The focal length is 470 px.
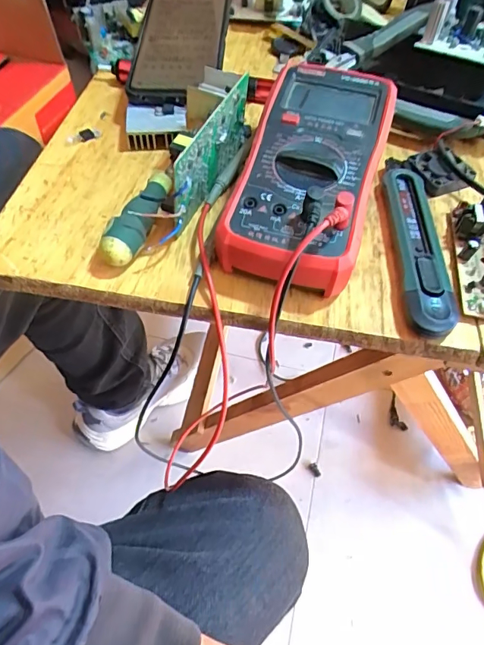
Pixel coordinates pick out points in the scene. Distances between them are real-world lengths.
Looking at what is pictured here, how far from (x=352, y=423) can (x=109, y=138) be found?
2.090ft

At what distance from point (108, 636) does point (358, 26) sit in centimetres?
48.4

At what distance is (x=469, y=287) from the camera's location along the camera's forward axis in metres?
0.30

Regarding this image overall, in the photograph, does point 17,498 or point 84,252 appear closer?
point 17,498

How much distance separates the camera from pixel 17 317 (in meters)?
0.45

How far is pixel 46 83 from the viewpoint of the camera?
0.96 m

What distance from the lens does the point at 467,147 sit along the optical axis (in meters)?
0.39

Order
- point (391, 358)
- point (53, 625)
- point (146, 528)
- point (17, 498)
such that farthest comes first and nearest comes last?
1. point (391, 358)
2. point (146, 528)
3. point (17, 498)
4. point (53, 625)

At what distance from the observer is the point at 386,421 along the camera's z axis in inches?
32.87

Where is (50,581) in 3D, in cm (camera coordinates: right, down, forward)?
(-10.1, 13.7, 24.6)

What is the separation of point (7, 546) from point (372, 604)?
612 millimetres

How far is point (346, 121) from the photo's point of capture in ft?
1.08

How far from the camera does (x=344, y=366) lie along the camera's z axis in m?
0.51

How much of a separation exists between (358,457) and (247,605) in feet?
1.62

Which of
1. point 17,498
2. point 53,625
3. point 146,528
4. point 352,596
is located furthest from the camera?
point 352,596

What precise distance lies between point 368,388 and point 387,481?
34.1 cm

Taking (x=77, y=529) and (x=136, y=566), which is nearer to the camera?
(x=77, y=529)

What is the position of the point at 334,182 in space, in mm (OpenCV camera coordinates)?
(60, -90, 300)

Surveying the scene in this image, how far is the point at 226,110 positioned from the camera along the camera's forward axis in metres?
0.32

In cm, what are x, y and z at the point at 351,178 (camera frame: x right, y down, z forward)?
(7.1, -9.4, 30.3)

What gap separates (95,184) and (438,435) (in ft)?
1.73

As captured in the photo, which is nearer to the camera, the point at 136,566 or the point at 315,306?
the point at 315,306

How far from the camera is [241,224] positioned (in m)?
0.29
